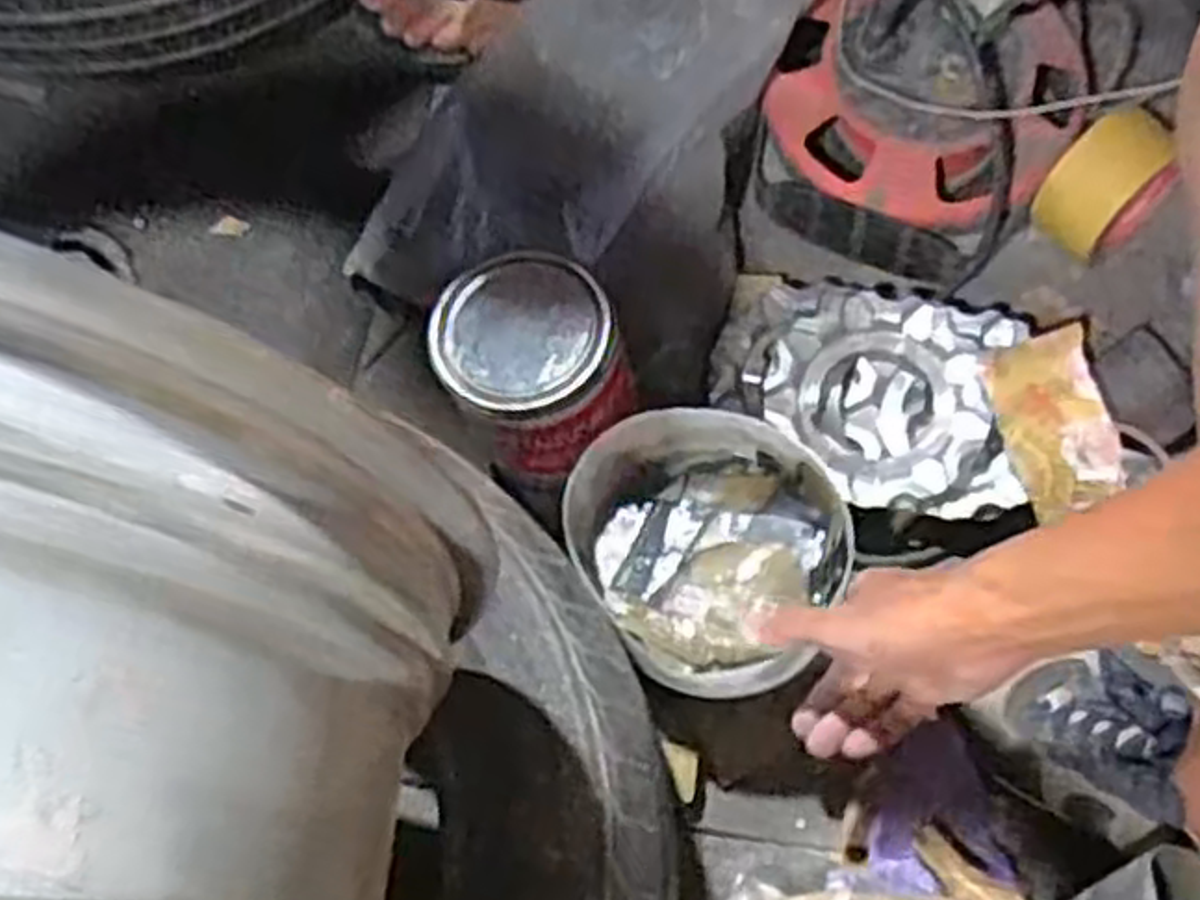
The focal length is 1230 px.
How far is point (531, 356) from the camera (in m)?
0.68
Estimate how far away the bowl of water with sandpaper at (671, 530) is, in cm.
71.0
